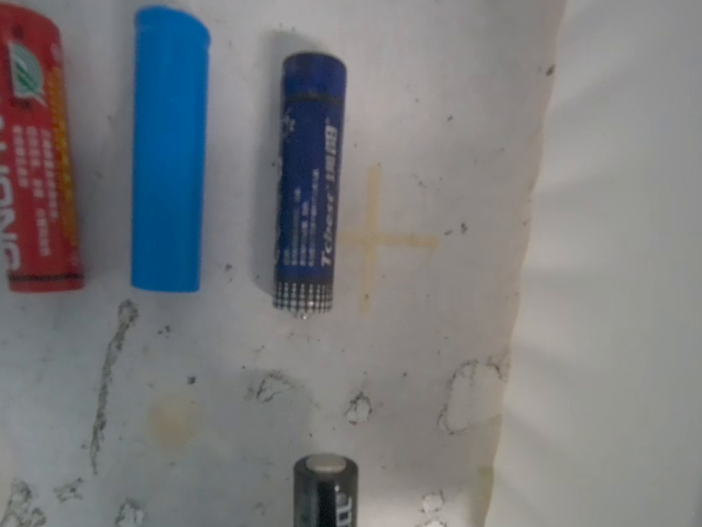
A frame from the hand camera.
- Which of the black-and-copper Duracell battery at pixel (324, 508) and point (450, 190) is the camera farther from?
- Farther: point (450, 190)
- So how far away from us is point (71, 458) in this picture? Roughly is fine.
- Maybe 0.09 metres.
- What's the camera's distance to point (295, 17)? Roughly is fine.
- The depth is 0.09 metres.
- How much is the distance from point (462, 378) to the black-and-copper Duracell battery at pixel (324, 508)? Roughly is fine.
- They're about 0.05 metres apart.
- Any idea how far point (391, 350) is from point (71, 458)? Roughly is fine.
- roughly 0.08 metres
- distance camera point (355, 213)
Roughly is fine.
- 0.10 metres, roughly.
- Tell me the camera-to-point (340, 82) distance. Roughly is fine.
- I'd estimate 0.09 metres.
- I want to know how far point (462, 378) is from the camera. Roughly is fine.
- Roughly 0.11 metres.
